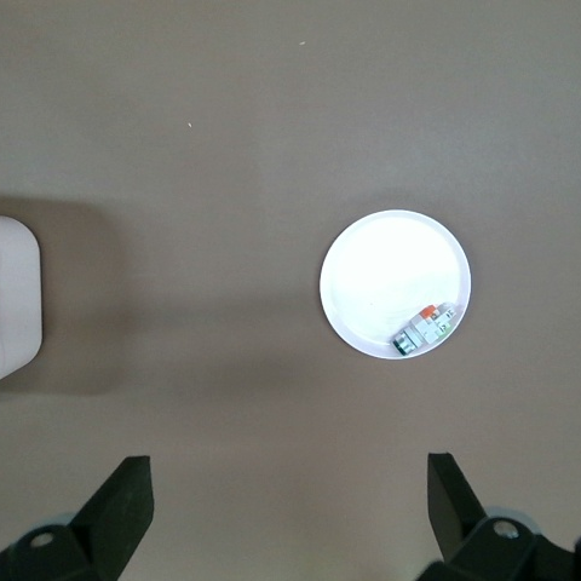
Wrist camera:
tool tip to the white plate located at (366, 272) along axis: 43.1 centimeters
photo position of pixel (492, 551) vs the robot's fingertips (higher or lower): lower
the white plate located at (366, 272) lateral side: right
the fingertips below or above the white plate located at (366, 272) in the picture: below
